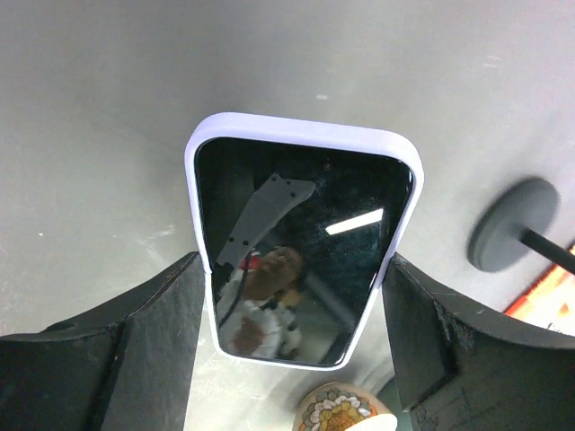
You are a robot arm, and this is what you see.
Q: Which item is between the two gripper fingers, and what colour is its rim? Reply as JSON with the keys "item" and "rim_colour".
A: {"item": "phone", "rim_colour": "white"}
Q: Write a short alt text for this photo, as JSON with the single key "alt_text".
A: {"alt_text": "A robot gripper's two black fingers around a white-rimmed phone with a dark, reflective face, above a grey surface."}
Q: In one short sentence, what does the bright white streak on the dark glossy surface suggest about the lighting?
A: It looks like the reflection of a bright light overhead.
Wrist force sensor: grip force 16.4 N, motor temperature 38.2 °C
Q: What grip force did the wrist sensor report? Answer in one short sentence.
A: The reported grip force was 16.4 N.
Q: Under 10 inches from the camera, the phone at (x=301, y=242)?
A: Yes.
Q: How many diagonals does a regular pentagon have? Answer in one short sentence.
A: A regular pentagon has five diagonals.
